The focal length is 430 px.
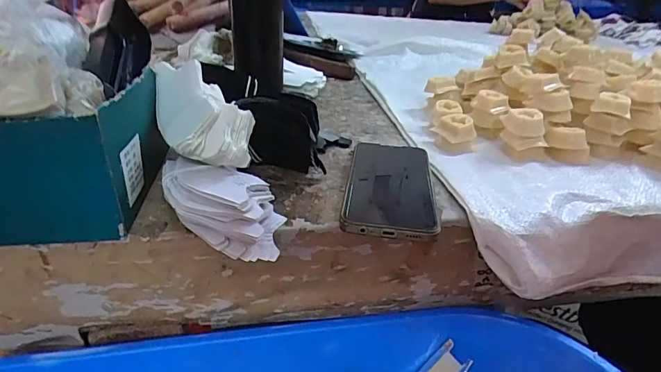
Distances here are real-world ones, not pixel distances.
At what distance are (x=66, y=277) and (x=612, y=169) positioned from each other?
521mm

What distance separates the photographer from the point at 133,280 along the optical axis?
32.7 cm

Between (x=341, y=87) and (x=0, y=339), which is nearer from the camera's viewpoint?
(x=0, y=339)

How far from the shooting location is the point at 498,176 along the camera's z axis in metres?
0.42

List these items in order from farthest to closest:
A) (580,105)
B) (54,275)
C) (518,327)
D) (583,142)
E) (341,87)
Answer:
(341,87) > (580,105) > (583,142) > (518,327) > (54,275)

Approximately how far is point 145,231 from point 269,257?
3.76 inches

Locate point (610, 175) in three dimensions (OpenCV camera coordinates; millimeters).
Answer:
(288, -10, 438)

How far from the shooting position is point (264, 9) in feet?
1.63

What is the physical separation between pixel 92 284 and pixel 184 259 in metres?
0.07

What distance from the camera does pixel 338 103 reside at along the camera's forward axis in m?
0.62

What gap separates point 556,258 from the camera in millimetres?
347

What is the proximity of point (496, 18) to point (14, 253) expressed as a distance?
5.381 feet

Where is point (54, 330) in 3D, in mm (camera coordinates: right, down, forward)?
(-218, 114, 337)

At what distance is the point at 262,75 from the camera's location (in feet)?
1.84

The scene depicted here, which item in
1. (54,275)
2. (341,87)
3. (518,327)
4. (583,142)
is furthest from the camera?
(341,87)

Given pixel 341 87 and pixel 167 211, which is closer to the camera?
pixel 167 211

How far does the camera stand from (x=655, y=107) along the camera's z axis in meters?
0.49

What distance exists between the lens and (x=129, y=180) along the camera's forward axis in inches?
12.49

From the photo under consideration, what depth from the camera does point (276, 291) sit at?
35.1cm

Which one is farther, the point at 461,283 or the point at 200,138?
the point at 461,283

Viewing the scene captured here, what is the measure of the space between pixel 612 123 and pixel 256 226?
1.349 ft

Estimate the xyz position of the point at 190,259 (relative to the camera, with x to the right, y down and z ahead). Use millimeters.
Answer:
(-107, 57, 327)

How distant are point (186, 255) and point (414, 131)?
12.45 inches
